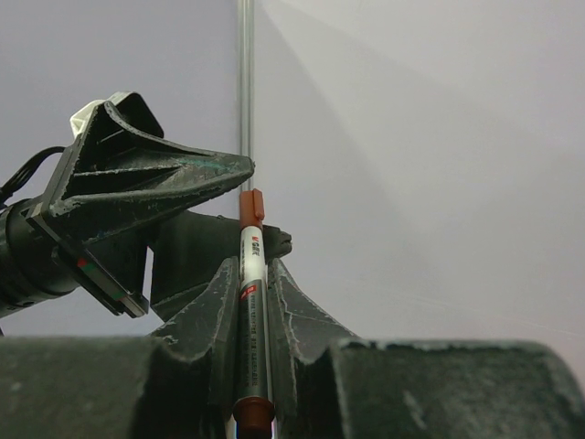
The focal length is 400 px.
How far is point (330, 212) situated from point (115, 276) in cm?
70.8

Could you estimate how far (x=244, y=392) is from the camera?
0.09 meters

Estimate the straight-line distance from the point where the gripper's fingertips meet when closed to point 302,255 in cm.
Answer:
78.2

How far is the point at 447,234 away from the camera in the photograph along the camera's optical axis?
0.72 m

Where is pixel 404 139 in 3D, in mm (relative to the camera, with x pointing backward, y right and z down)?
(-752, 206, -148)

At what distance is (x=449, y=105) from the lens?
0.70 m

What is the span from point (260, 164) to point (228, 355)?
2.977ft

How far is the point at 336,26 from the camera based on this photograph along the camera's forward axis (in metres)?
0.81

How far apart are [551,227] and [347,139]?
1.255ft

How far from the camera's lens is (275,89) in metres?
0.92

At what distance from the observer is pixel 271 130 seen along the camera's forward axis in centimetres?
94.1

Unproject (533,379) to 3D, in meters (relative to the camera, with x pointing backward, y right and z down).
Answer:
(-0.034, 0.020, 0.013)

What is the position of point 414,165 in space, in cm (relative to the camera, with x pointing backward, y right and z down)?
(-74.7, 22.2, -10.0)

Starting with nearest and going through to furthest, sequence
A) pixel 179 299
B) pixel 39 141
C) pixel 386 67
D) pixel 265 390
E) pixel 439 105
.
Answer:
1. pixel 265 390
2. pixel 179 299
3. pixel 439 105
4. pixel 386 67
5. pixel 39 141

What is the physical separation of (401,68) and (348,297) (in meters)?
0.47

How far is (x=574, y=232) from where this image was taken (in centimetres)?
61.5

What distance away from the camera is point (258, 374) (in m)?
0.10

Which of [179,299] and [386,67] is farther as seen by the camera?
[386,67]

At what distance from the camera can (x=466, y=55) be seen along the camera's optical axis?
26.51 inches

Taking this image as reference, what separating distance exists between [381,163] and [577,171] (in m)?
0.30

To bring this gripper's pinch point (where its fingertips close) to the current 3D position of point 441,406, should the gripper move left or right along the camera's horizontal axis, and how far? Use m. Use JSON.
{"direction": "right", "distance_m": 0.026}

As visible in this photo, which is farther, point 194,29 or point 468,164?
point 194,29

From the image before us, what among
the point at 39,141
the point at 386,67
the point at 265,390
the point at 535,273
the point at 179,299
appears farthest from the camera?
the point at 39,141

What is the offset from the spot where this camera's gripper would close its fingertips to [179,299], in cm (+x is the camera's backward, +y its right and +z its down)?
(-4.3, -4.2, 2.2)

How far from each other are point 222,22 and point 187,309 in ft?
3.16

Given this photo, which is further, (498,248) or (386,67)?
(386,67)

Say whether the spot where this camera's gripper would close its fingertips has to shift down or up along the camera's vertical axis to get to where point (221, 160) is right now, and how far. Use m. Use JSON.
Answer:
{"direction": "up", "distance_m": 0.043}
